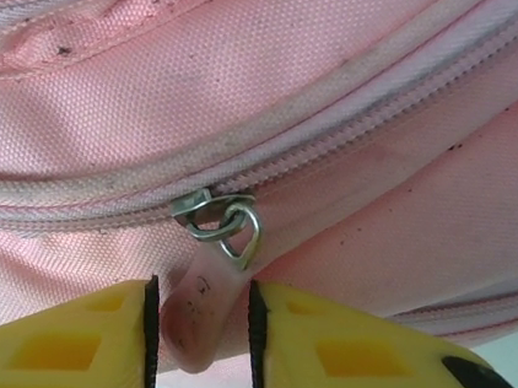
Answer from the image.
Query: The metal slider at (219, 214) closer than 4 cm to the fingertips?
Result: yes
